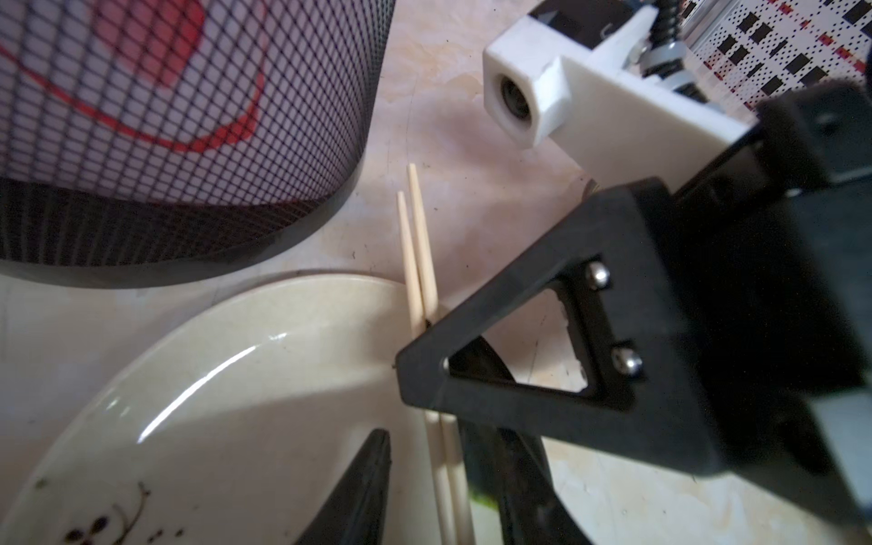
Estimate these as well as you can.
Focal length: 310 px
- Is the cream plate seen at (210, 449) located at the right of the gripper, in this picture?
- No
